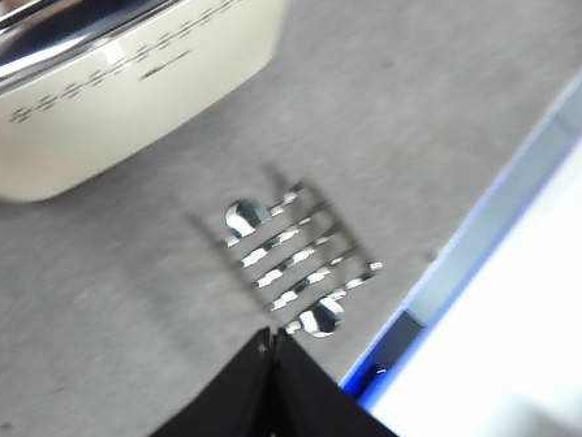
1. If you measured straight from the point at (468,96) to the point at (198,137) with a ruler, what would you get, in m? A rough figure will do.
Just about 0.23 m.
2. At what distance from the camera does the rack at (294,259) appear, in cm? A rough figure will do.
It's roughly 44 cm from the lens.
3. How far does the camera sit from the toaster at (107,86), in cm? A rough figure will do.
I'd estimate 30 cm.
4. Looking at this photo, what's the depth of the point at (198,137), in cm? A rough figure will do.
The point at (198,137) sits about 45 cm away.
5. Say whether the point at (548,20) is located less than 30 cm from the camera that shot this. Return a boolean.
False
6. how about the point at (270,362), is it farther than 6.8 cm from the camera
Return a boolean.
True
